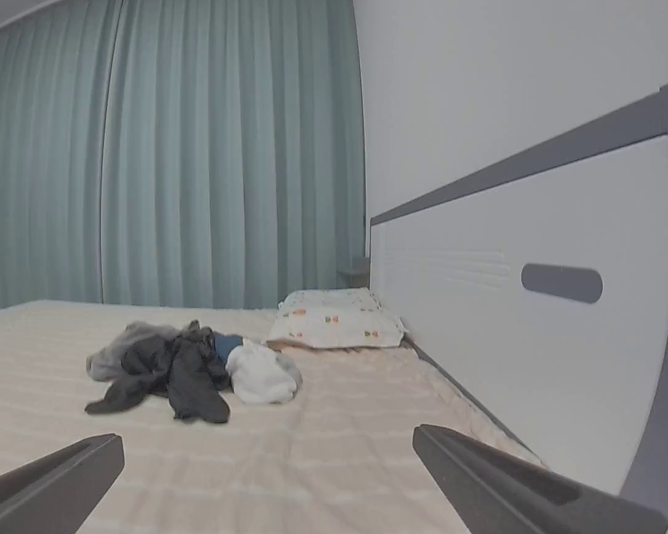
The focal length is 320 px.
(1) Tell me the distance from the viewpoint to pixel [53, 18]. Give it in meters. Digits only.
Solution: 1.54
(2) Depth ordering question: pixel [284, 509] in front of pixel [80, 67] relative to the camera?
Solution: yes
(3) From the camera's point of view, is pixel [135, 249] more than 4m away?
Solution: no
